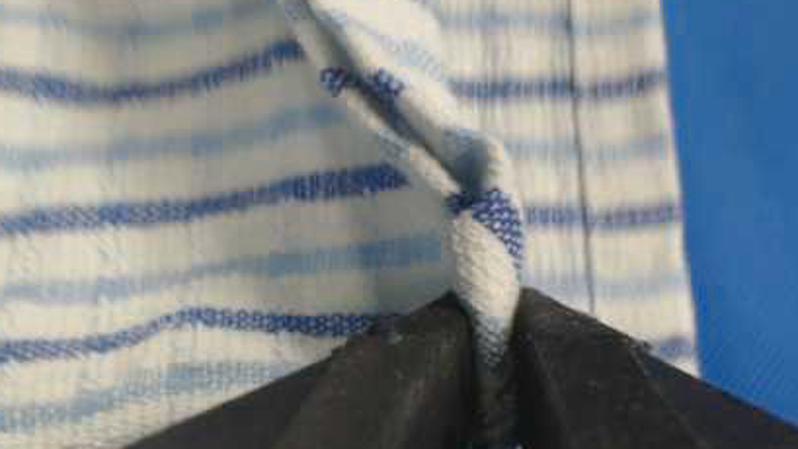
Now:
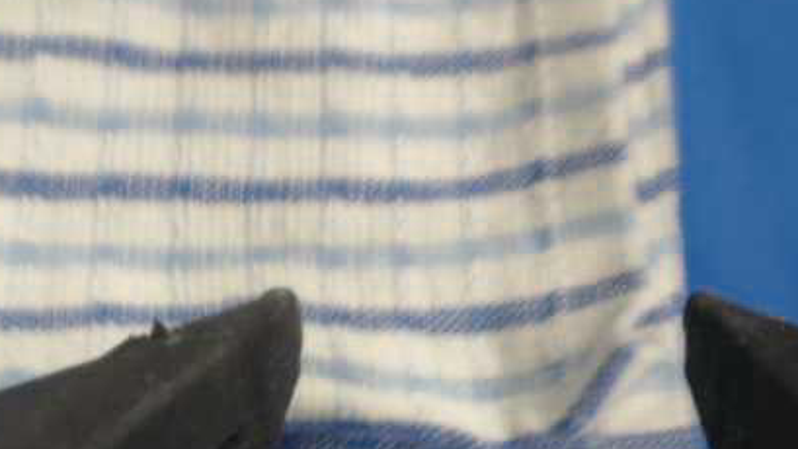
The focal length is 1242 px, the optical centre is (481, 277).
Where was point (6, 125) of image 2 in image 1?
out of view
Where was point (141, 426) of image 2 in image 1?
on the gripper
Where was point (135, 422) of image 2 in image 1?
on the gripper
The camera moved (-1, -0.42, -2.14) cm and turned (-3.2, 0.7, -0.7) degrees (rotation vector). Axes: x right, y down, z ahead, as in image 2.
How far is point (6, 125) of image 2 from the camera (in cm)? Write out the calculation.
Same point in image 1: out of view, so can't triangulate
Depth ≈ 22.9 cm
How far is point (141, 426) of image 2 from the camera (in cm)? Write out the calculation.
Same point in image 1: it moves with the camera, so can't triangulate
Depth ≈ 11.1 cm
